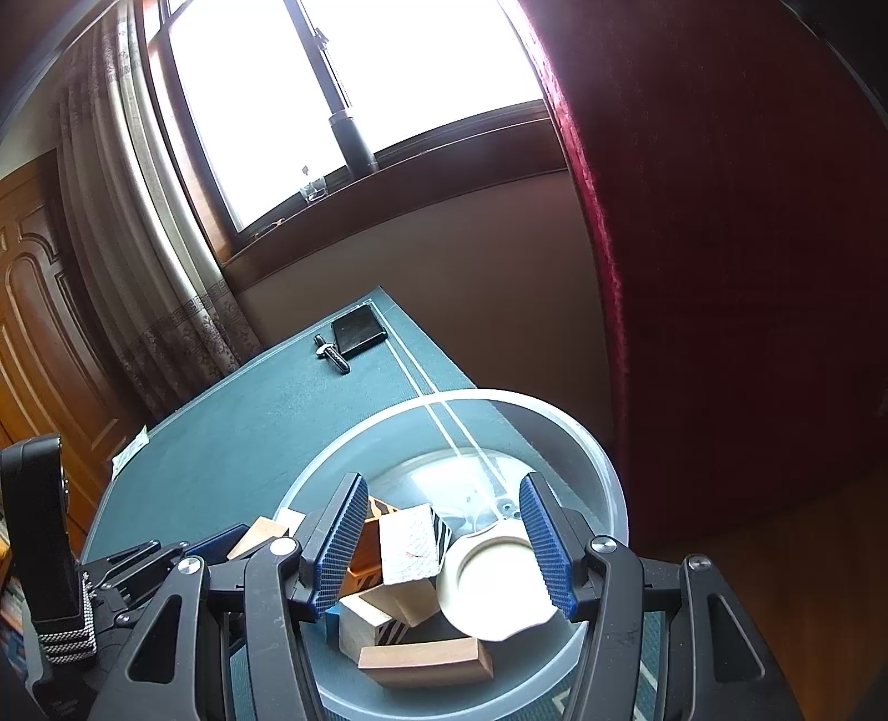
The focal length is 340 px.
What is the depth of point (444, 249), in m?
0.692
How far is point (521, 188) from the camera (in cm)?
57.1
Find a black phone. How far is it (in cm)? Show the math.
Pixel: (359, 331)
Edges: (335, 342), (378, 320)
Size in the image = sqrt((378 - 335)^2 + (342 - 320)^2) = 48 px
Actual size: about 7.4 cm
Distance = focal length * actual size / size in the image = 340 * 7.4 / 48 = 52.4 cm
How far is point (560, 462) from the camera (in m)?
0.206
